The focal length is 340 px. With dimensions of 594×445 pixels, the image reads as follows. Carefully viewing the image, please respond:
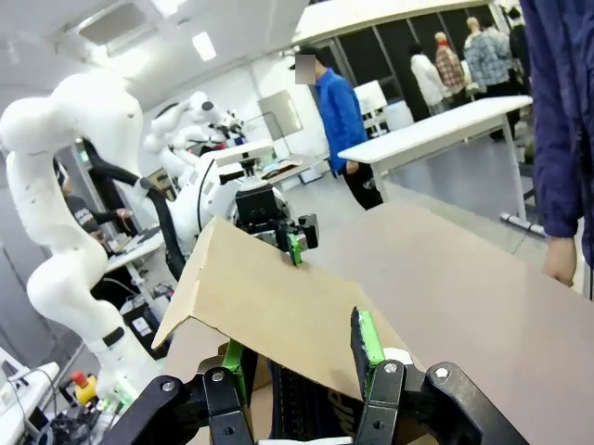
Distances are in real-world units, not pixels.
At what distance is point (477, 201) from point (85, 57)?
12.196 ft

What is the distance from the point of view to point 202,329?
0.622 metres

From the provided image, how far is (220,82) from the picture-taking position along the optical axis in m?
5.376

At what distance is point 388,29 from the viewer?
540.8cm

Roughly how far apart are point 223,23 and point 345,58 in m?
2.882

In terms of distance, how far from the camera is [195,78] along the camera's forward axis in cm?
501.5

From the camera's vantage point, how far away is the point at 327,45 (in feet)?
17.710

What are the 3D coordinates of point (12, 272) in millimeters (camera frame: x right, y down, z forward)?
(-2908, 427, 2549)

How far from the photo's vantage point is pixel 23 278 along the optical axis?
104.91 inches

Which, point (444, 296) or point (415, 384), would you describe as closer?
point (415, 384)

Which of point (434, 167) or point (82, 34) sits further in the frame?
point (434, 167)

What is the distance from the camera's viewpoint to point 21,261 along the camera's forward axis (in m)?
2.694

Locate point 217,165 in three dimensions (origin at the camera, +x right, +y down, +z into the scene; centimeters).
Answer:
(-10.5, -8.6, 43.3)

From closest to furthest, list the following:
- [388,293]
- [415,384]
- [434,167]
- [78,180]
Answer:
1. [415,384]
2. [388,293]
3. [434,167]
4. [78,180]

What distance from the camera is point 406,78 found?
567.3cm

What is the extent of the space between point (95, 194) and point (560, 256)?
5.695 meters

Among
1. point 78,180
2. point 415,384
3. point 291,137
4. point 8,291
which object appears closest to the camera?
point 415,384

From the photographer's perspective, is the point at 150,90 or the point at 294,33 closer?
the point at 150,90

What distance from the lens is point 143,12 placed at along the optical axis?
218.2 cm

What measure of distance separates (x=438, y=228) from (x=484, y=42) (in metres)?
4.200

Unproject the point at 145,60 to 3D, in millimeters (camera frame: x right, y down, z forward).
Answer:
(-1748, -1954, 3277)

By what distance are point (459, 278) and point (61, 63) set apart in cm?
324.3

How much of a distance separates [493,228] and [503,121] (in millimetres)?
798
